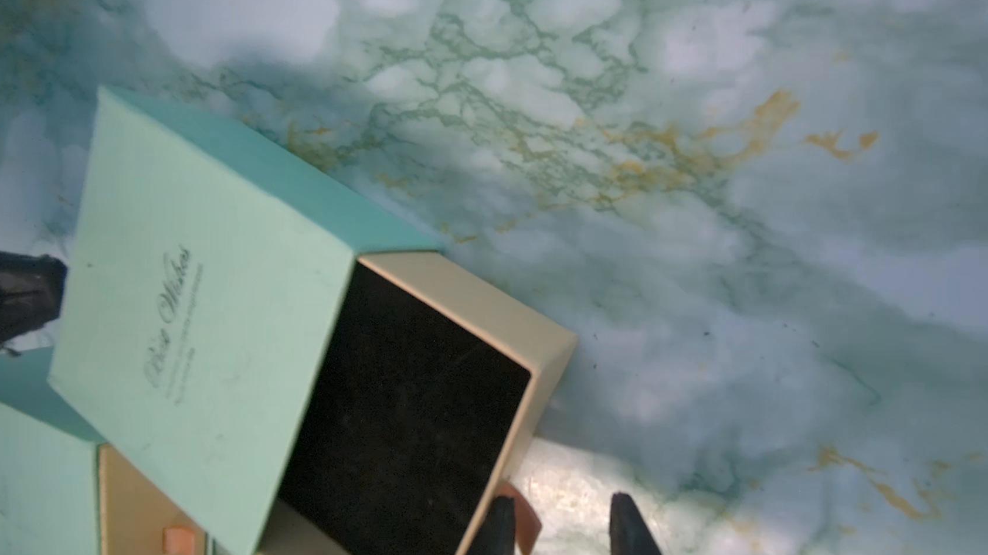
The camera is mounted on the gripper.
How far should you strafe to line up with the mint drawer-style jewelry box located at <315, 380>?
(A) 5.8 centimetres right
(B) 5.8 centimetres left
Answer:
B
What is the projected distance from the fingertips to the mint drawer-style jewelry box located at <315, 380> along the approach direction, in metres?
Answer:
0.013 metres
